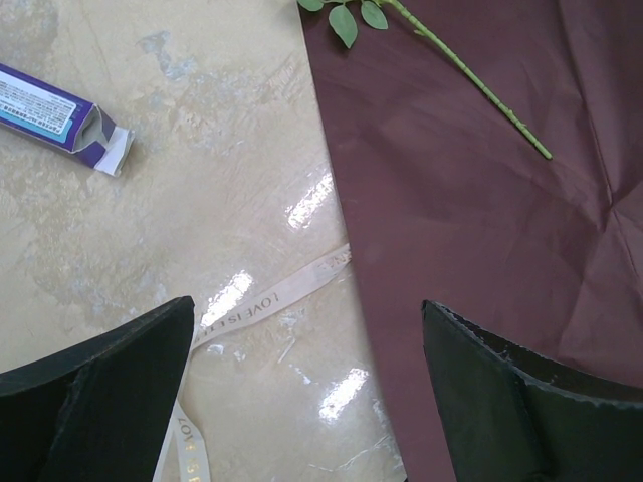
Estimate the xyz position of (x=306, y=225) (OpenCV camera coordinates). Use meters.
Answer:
(-0.020, -0.018, 0.374)

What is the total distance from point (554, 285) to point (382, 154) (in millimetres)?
211

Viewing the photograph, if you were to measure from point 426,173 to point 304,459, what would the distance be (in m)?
0.291

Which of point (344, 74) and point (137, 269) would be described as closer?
point (137, 269)

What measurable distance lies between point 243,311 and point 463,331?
283 mm

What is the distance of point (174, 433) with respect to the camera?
0.348 m

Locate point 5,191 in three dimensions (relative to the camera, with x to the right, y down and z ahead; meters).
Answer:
(-0.302, -0.050, 0.363)

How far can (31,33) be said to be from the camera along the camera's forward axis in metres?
0.378

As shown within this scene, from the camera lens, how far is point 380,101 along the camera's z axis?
387 millimetres

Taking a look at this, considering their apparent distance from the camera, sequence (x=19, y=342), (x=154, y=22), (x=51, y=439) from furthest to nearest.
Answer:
(x=154, y=22) → (x=19, y=342) → (x=51, y=439)

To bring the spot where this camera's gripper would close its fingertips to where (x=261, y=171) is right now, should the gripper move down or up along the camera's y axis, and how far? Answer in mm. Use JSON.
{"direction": "up", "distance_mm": 95}

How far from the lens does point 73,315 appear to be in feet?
1.166

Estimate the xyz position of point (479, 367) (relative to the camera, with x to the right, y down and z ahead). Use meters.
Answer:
(0.037, 0.030, 0.094)

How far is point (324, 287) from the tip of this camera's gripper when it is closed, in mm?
221

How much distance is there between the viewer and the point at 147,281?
0.362 meters

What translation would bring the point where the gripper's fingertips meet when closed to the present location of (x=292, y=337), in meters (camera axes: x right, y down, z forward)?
(-0.024, 0.062, 0.215)

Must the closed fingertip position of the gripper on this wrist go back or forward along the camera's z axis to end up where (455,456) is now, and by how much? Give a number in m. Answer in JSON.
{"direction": "back", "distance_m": 0.037}

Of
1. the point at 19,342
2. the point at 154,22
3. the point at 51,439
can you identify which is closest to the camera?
the point at 51,439

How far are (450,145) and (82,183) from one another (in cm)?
35.6

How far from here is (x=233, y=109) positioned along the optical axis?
0.381m

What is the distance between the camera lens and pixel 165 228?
367 millimetres

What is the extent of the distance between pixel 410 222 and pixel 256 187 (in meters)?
0.151

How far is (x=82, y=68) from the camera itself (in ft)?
1.238

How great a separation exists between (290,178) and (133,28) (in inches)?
8.57

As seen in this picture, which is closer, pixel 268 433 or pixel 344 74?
pixel 268 433

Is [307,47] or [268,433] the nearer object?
[268,433]

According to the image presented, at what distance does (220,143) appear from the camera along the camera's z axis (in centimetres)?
37.7
